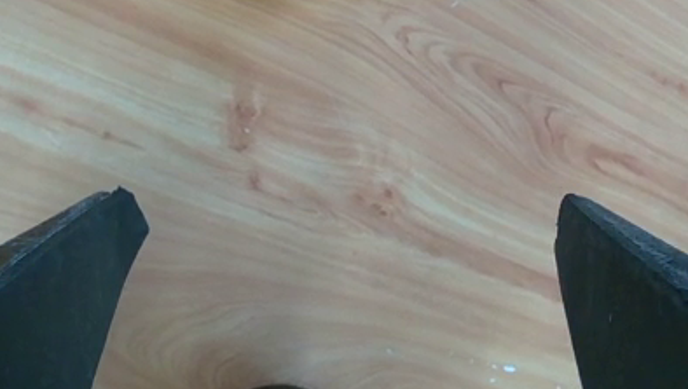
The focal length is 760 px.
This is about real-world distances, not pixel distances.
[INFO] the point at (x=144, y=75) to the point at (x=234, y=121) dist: 5.1 cm.
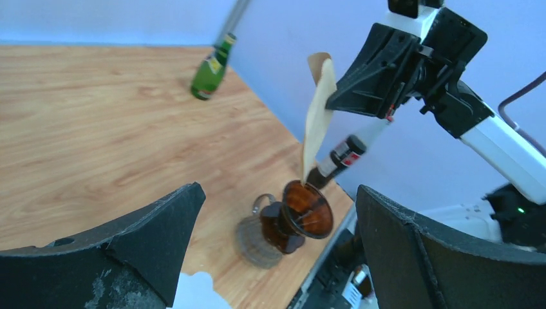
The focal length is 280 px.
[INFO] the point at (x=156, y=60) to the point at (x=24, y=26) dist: 26.2 cm.
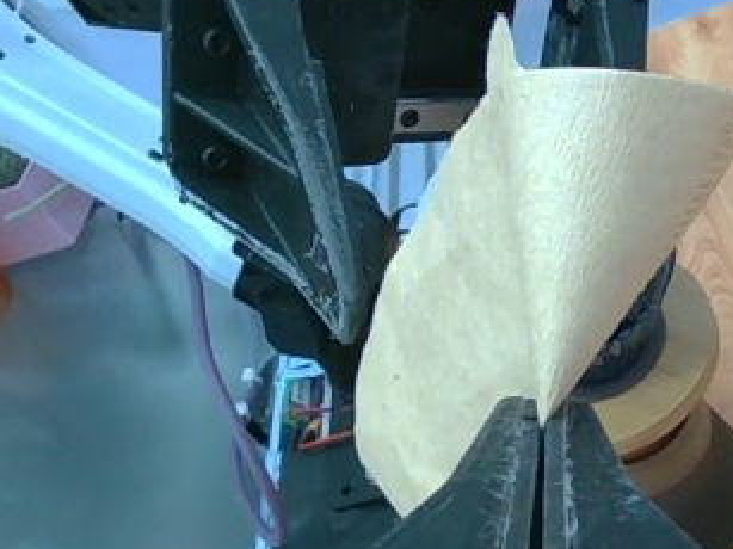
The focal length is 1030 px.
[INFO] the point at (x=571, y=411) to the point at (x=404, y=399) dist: 6.9 cm.
